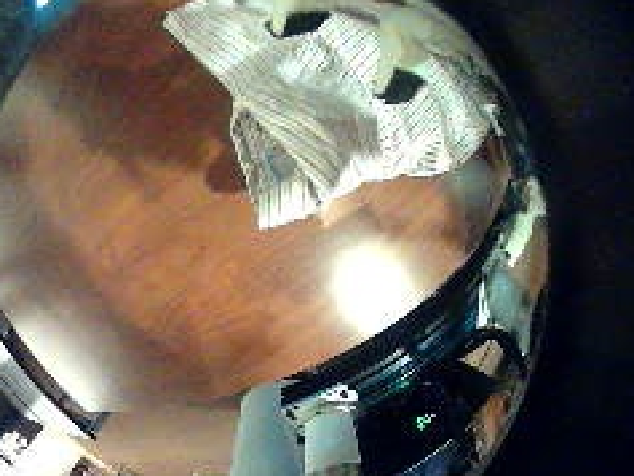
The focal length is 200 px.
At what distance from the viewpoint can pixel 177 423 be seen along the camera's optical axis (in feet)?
3.429

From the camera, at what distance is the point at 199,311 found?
0.173 meters

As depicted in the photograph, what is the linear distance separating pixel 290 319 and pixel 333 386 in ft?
0.708

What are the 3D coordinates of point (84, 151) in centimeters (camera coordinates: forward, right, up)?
(9.9, -21.1, 10.6)

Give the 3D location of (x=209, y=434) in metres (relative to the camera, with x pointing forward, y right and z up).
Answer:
(1.148, -0.659, -1.786)

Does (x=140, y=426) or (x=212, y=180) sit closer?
(x=212, y=180)

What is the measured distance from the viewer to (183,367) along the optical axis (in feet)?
0.599

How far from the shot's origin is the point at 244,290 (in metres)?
0.183

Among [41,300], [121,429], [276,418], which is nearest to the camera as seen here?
[41,300]

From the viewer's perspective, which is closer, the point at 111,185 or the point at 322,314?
the point at 111,185

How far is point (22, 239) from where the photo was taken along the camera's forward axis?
0.063m

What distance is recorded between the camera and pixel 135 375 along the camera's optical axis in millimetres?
164

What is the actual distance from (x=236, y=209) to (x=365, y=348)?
0.352m

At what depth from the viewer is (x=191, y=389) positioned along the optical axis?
7.63 inches

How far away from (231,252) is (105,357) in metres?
0.266

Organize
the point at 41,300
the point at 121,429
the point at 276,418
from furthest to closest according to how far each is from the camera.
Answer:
the point at 121,429 → the point at 276,418 → the point at 41,300

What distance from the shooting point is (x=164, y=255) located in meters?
0.150

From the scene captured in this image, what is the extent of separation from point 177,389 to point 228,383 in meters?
0.082

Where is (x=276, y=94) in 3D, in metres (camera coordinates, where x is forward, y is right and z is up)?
(0.101, -0.012, 0.078)

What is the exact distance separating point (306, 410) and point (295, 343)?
21.6cm

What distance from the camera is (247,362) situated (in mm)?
204

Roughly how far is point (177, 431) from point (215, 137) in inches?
91.37

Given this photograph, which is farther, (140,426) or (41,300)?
(140,426)
